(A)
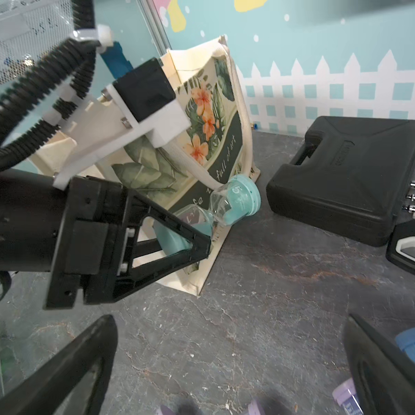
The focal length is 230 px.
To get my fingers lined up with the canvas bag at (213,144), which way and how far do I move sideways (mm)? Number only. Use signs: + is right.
-28
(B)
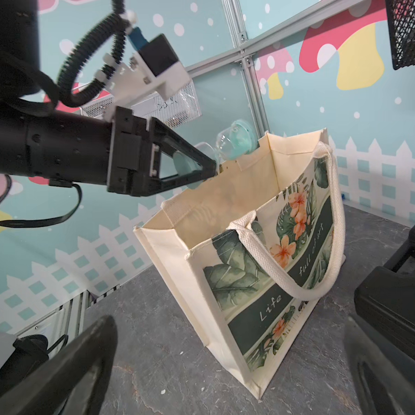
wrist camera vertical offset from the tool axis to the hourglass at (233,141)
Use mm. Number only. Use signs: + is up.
18
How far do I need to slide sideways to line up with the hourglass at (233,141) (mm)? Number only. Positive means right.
1
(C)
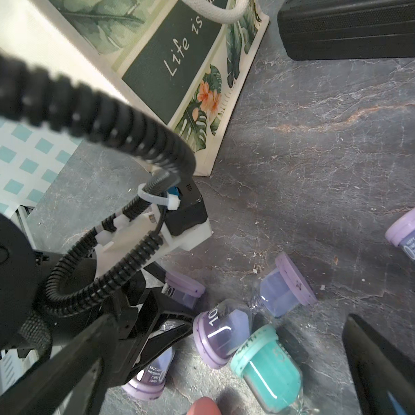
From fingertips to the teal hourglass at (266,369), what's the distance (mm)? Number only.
97
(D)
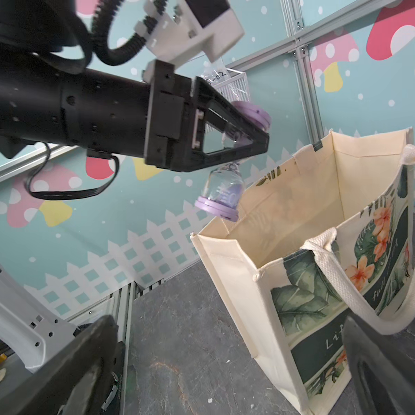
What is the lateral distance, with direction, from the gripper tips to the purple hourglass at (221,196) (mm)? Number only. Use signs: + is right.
-10
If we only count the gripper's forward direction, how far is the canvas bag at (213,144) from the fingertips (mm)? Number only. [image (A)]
271
